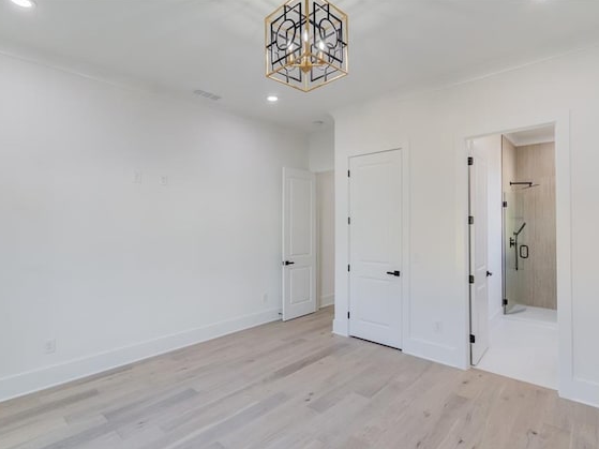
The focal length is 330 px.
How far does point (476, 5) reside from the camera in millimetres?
2380

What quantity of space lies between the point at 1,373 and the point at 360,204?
3.93 m

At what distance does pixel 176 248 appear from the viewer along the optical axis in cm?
397

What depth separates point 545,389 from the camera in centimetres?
299

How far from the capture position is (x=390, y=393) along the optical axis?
2.93m

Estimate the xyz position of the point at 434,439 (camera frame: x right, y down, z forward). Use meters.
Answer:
(0.92, 1.48, 2.31)

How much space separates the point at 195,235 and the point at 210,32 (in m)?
2.31

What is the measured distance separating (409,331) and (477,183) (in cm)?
180

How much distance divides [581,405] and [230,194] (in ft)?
13.6

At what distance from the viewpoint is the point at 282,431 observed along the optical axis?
7.88ft

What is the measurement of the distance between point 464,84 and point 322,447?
351cm

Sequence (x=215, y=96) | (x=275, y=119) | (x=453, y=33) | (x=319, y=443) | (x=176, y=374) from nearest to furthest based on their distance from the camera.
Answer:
(x=319, y=443), (x=453, y=33), (x=176, y=374), (x=215, y=96), (x=275, y=119)

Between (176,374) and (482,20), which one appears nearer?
(482,20)

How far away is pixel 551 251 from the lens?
5605 mm

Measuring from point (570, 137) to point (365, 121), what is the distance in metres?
2.06

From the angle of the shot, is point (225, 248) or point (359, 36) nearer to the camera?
point (359, 36)

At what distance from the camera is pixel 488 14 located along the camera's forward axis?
2478mm

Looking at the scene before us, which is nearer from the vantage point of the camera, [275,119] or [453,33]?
[453,33]

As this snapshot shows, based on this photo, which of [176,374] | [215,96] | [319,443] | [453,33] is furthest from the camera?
[215,96]

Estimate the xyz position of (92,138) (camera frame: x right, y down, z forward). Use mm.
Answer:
(-2078, -860, 3322)

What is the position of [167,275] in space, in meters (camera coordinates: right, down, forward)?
(-1.55, 0.60, 3.89)

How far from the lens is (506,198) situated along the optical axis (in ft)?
18.7

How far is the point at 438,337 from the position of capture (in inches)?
142
